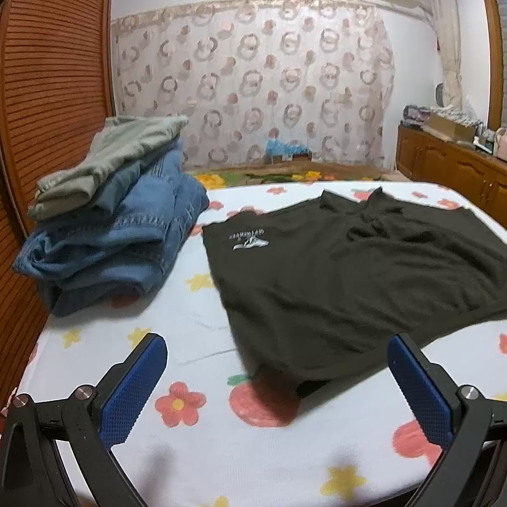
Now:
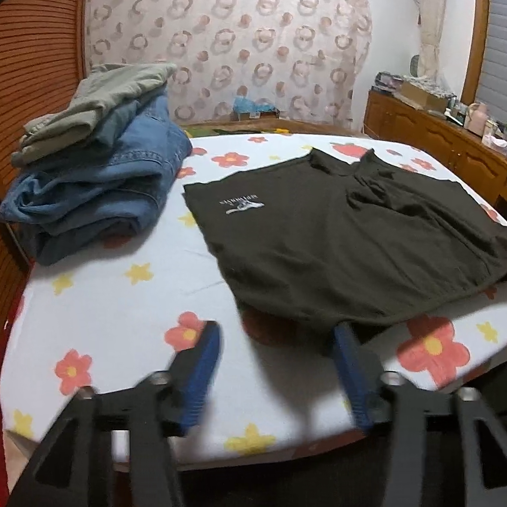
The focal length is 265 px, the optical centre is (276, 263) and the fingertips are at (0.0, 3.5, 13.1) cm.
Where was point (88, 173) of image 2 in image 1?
[92, 236]
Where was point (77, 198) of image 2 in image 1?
[83, 260]
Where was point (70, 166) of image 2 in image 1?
[78, 226]
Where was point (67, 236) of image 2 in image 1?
[77, 292]
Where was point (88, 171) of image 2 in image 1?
[92, 234]
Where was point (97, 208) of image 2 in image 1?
[101, 270]
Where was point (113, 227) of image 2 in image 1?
[119, 288]
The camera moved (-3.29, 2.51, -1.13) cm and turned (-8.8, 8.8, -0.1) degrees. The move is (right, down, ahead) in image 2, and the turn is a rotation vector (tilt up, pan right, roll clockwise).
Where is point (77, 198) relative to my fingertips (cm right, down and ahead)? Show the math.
In image 1: (83, 260)
Lens distortion: significant, but it mostly cancels in the depth
Corrected for the turn = (83, 260) rotated by (8.8, -8.8, 0.1) degrees = (9, 215)
Disparity in x = 9 - 77 = -68 px
Pixels from centre = 9 - 276 = -267 px
Depth = (focal length * move right - pixels from centre * move ahead) / disparity = (265 * (-3.29) - (-267) * (-1.13)) / (-68) = (-871.85 - 301.71) / (-68) = -1173.56 / (-68) = 17.3 cm
Right of the camera ~ -16.9 cm
Down from the camera ~ -5.4 cm
From the fingertips = (right, down, depth) - fingertips = (-16.9, -5.4, 17.3) - (0.0, 3.5, 13.1) = (-16.9, -8.9, 4.2) cm
Between the fingers? no
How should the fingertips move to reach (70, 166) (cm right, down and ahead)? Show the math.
In image 1: (78, 226)
Lens distortion: significant, but it mostly cancels in the depth
Corrected for the turn = (78, 226) rotated by (8.8, -8.8, 0.1) degrees = (-4, 174)
Disparity in x = -4 - 70 = -74 px
Pixels from centre = -4 - 276 = -280 px
Depth = (focal length * move right - pixels from centre * move ahead) / disparity = (265 * (-3.29) - (-280) * (-1.13)) / (-74) = (-871.85 - 316.4) / (-74) = -1188.25 / (-74) = 16.1 cm
Right of the camera ~ -17.3 cm
Down from the camera ~ -8.2 cm
From the fingertips = (right, down, depth) - fingertips = (-17.3, -8.2, 16.1) - (0.0, 3.5, 13.1) = (-17.3, -11.7, 3.0) cm
Between the fingers? no
